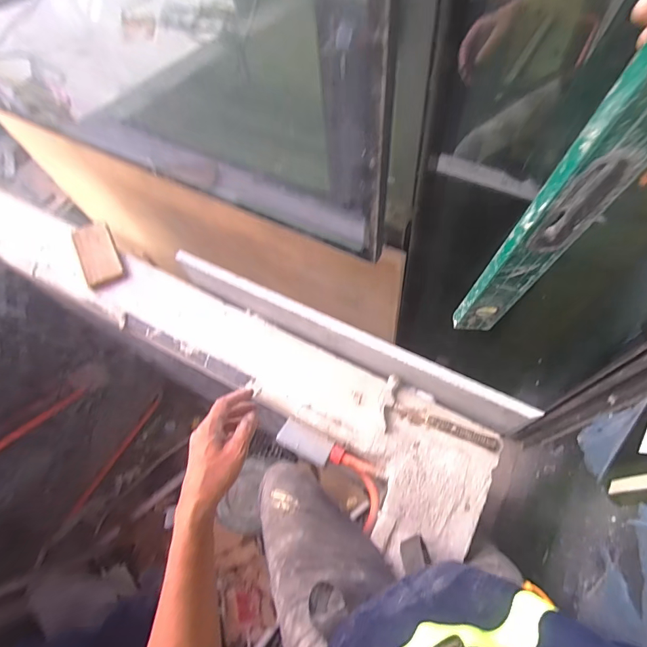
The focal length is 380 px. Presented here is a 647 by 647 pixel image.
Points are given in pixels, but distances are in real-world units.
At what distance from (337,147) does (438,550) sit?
65.7 cm

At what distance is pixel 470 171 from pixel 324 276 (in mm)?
478

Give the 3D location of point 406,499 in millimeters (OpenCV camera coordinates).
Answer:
(152, 317, 650)

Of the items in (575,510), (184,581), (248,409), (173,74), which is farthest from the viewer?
(173,74)

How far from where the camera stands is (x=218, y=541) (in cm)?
156.1

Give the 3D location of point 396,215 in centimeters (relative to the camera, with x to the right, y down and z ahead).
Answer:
(15.5, -21.8, 78.1)

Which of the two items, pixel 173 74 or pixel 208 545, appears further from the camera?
pixel 173 74

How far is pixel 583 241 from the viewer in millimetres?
1225

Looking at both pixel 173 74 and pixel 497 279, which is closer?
pixel 497 279

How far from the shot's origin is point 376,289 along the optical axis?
3.120ft

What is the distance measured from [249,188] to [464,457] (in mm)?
824

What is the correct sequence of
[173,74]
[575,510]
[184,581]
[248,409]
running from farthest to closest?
[173,74] > [575,510] > [248,409] > [184,581]

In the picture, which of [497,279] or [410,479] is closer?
[497,279]

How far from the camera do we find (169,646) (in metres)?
0.370

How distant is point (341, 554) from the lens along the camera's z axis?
0.570 meters

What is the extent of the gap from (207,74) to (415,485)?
1730 millimetres

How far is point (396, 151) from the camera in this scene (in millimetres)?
694

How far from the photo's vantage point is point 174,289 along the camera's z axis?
939 mm

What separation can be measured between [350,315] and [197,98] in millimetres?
1189

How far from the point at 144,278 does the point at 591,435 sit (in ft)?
3.757

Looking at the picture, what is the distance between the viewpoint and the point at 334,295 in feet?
3.468

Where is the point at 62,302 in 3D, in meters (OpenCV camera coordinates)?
(-0.880, -0.063, 1.407)

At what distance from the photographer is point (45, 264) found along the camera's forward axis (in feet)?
3.378
